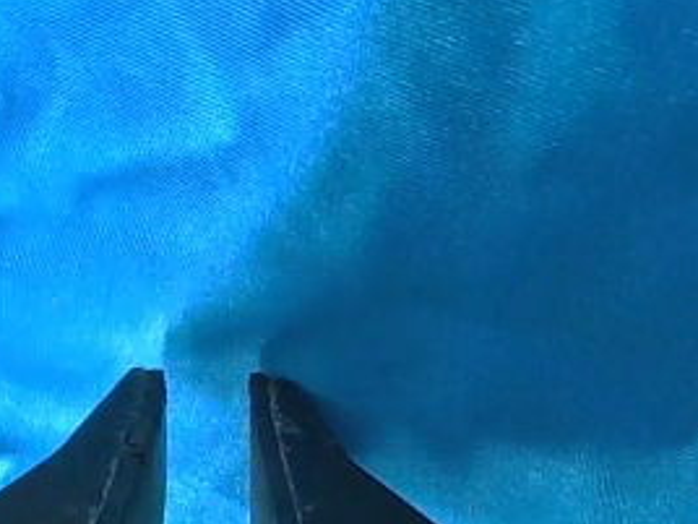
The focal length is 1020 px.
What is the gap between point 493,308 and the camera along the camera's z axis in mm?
122

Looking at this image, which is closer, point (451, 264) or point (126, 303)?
point (451, 264)

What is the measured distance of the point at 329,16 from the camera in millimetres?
113

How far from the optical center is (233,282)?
0.139m

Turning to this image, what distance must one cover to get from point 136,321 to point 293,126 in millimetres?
46

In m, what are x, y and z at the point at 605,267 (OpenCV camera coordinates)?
(0.027, 0.001, 0.113)

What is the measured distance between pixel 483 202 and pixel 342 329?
0.095 feet

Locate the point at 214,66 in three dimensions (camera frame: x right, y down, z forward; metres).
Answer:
(-0.016, -0.024, 0.122)

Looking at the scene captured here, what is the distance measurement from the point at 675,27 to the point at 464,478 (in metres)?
0.063

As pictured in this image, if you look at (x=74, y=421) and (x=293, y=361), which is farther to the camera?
(x=74, y=421)

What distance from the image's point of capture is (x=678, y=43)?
10.0 cm

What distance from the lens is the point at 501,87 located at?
0.356ft

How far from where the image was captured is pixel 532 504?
133mm

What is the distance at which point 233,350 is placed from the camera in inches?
5.72

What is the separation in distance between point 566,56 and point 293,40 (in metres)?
0.031

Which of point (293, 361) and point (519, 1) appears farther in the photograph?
point (293, 361)

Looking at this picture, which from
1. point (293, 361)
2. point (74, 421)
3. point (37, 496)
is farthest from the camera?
point (74, 421)

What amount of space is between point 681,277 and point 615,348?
12 mm

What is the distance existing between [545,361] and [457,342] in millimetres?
11

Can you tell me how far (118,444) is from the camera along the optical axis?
4.32 inches

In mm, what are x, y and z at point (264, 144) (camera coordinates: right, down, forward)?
(-11, -14, 125)

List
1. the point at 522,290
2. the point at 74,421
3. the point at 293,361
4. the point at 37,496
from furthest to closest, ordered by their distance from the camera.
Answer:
the point at 74,421
the point at 293,361
the point at 522,290
the point at 37,496

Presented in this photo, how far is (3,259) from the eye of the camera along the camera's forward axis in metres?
0.155
